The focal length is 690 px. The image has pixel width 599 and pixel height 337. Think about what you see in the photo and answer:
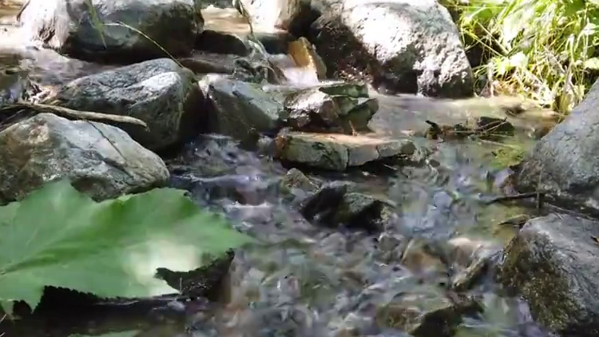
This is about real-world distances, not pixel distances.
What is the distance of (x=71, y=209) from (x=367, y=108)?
3.69m

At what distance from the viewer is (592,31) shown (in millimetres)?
4337

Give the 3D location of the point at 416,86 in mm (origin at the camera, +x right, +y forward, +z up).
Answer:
(879, 5269, 614)

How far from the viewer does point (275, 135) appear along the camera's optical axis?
158 inches

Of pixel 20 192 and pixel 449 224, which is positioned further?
pixel 449 224

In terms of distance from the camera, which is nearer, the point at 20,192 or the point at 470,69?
the point at 20,192

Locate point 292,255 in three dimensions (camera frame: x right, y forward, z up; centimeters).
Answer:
(-3, 299, -38)

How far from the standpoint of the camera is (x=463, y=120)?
462 centimetres

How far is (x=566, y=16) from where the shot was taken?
4.62 meters

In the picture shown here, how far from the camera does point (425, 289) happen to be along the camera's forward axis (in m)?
2.81

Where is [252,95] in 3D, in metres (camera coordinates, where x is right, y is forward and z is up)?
(-0.28, 4.12, 0.43)

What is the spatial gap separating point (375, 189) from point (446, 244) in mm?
566

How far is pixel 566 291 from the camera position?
2576 millimetres

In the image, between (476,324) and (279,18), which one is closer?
(476,324)

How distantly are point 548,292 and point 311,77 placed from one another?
306 cm

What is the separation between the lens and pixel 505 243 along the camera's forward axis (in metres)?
3.12

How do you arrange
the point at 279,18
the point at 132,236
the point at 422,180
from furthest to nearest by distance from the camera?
the point at 279,18 → the point at 422,180 → the point at 132,236

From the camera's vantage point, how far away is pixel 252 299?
267 cm

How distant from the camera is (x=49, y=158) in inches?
107

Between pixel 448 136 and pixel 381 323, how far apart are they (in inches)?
78.6

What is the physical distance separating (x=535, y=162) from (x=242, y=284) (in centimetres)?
174

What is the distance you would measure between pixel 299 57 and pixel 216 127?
1681mm

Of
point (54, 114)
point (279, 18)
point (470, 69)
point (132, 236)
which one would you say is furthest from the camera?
point (279, 18)
